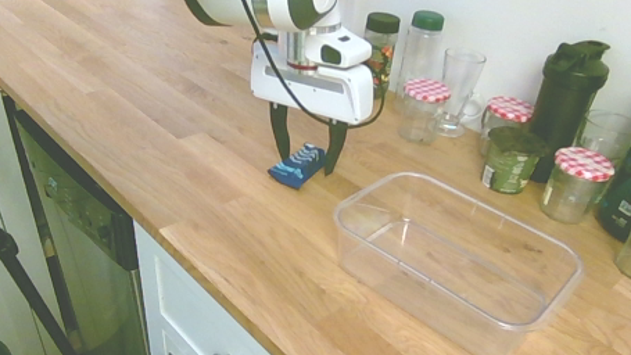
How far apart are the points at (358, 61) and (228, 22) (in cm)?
17.4
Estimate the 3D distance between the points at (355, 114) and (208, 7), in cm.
23.1
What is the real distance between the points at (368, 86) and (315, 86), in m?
0.076
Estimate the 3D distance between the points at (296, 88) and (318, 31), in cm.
9.7
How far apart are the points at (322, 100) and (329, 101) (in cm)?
1.2
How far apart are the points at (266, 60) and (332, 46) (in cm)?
12.9
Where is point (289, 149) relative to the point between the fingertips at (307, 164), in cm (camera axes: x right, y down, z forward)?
-2.9, -2.6, 1.5
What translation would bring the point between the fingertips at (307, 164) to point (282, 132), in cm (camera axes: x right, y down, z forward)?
-3.9, -4.8, -1.2
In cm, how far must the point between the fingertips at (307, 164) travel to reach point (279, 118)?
8.3
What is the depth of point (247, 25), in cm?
65.6
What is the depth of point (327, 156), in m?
0.810
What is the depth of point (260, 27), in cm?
65.0
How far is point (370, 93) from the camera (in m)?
0.745
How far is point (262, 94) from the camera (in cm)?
82.4
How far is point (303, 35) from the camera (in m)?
0.708
